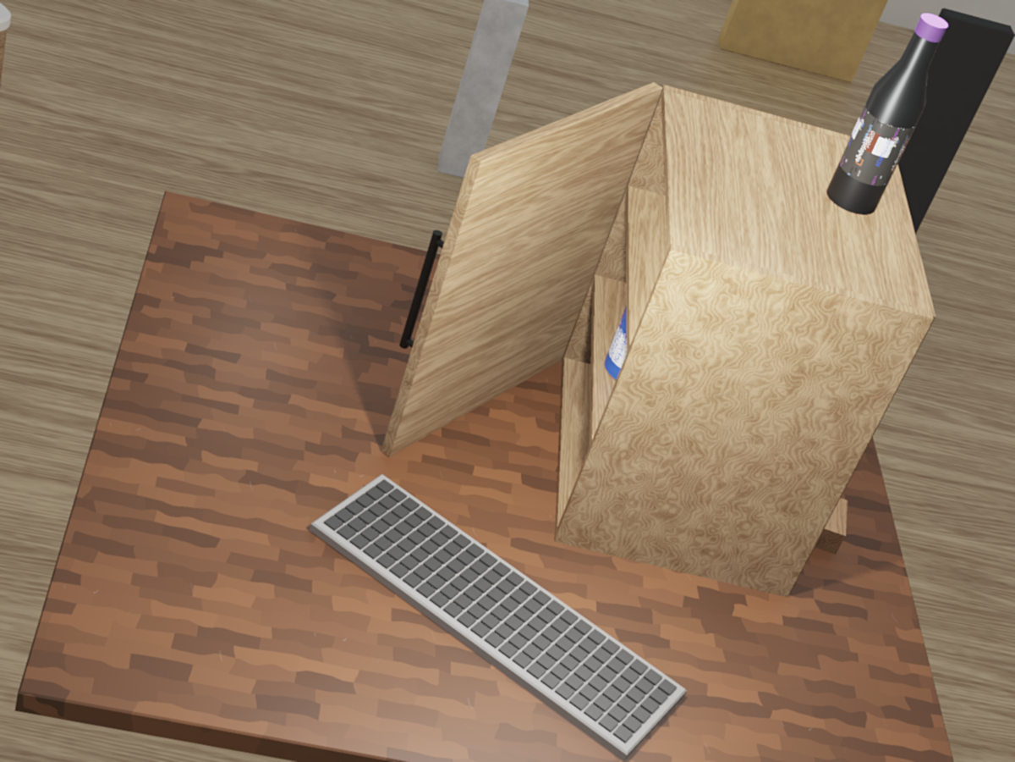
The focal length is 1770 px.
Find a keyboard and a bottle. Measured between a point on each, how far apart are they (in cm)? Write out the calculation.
Keyboard: at (502, 615), depth ≈ 192.9 cm
Bottle: at (886, 124), depth ≈ 191.7 cm
Gap across the image ≈ 67.8 cm
Depth gap = 192.9 - 191.7 = 1.2 cm
Total distance = √(gap across the image² + depth gap²) = √(67.8² + 1.2²) = 67.8 cm
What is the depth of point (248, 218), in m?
2.410
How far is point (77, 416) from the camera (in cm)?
331.1
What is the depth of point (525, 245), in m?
2.057
